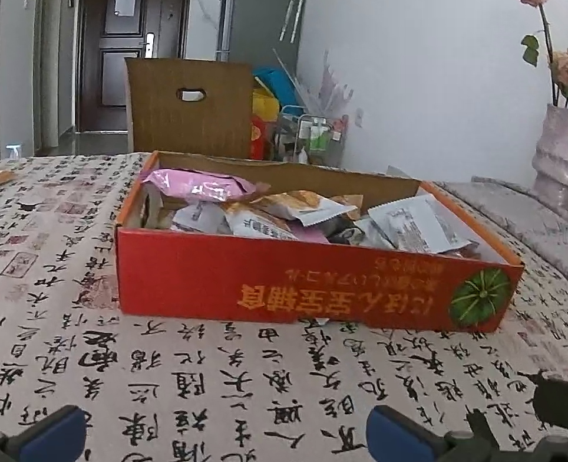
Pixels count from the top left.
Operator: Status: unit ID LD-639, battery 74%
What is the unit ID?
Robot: The unit ID is LD-639.
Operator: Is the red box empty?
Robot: No, the red box has several packets in it.
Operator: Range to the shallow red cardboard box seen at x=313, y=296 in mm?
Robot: The camera's distance to the shallow red cardboard box seen at x=313, y=296 comes out to 315 mm.
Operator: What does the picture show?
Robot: A shallow red cardboard box filled with small packets sits on a surface covered in printed characters, with a dark door and a vase of flowers in the background.
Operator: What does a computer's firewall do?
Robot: A firewall filters network traffic to help block unwanted connections.
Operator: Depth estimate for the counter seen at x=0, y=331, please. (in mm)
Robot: The counter seen at x=0, y=331 is at a depth of 256 mm.
